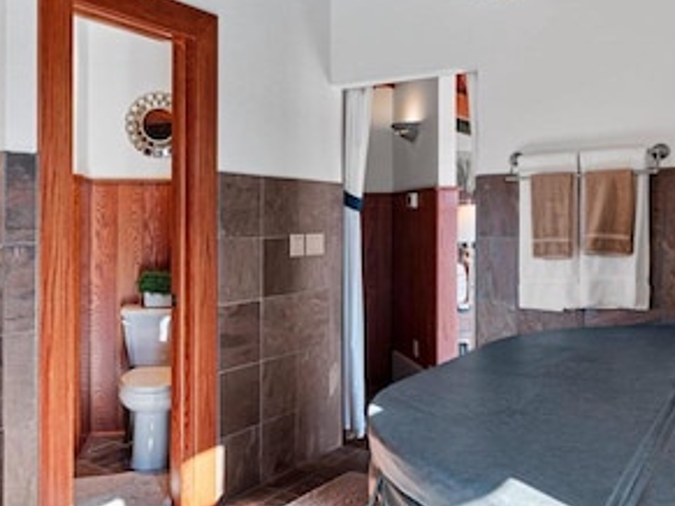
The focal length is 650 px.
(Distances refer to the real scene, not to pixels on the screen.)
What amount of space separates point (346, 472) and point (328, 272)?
1.02 meters

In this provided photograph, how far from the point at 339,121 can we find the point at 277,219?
78 centimetres

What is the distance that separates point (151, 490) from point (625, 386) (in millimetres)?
2185

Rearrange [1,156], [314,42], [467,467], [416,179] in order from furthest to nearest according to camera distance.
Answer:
[416,179]
[314,42]
[1,156]
[467,467]

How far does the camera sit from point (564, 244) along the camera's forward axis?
269 centimetres

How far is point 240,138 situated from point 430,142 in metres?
1.92

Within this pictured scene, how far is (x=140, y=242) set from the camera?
372 centimetres

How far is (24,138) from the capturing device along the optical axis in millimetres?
2054

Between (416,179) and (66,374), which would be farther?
(416,179)

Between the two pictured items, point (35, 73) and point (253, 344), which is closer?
point (35, 73)

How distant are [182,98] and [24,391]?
1322mm

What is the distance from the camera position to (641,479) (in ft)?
3.39

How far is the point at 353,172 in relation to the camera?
144 inches

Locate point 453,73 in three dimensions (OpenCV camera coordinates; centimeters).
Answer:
(55, -88, 314)

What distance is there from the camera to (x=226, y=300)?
2.85 metres

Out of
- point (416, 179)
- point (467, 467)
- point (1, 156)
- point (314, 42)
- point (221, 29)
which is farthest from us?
point (416, 179)

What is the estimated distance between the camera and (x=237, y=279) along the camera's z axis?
9.54 feet

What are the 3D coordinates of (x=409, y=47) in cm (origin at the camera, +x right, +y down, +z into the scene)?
(35, -104, 322)

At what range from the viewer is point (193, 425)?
2731 millimetres

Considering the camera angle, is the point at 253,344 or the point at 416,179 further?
the point at 416,179

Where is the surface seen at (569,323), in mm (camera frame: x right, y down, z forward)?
(976, 292, 2825)

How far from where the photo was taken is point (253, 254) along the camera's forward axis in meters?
3.00

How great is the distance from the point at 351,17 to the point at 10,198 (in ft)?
6.81
